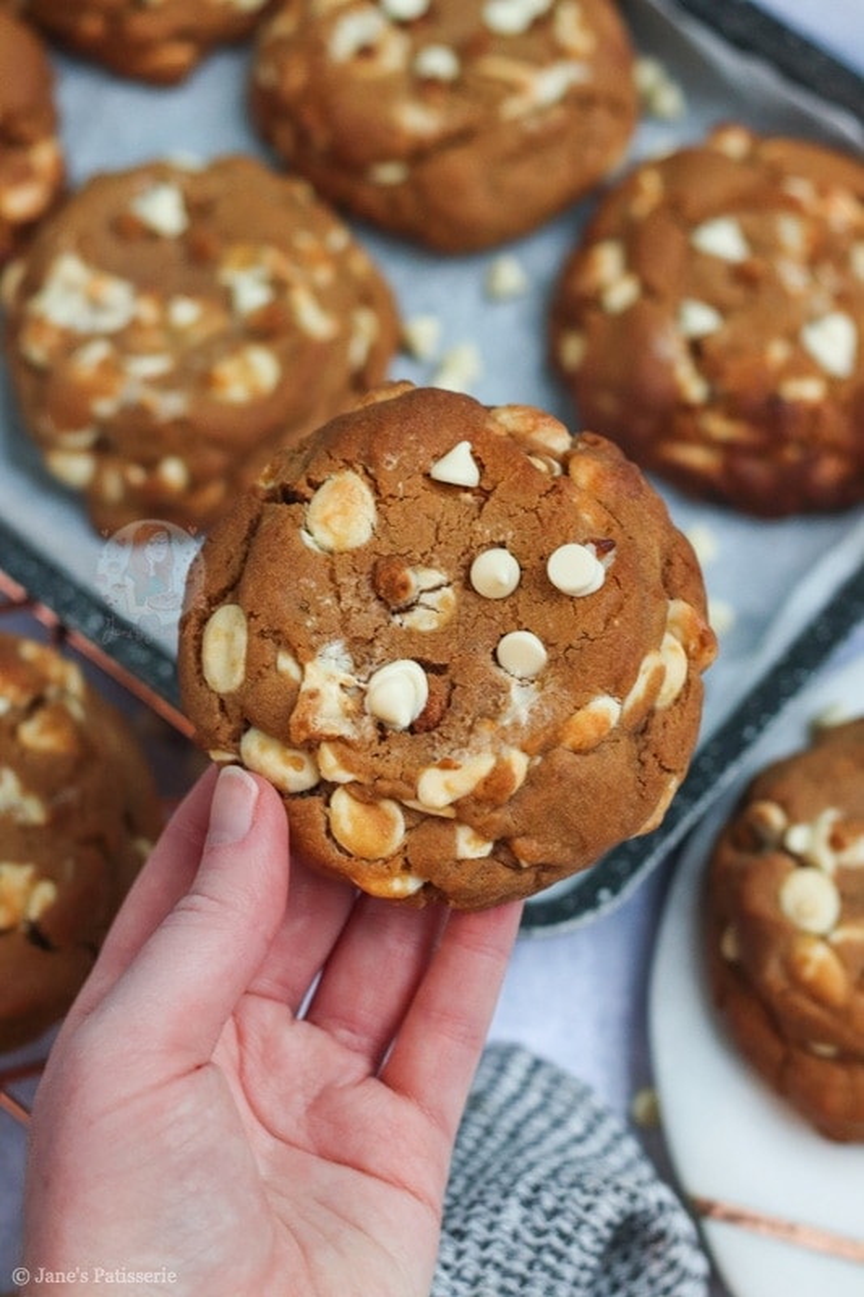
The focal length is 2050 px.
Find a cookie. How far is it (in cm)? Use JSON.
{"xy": [451, 646], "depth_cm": 39.0}
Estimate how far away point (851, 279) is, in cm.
55.3
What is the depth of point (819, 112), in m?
0.585
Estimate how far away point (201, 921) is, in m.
0.392
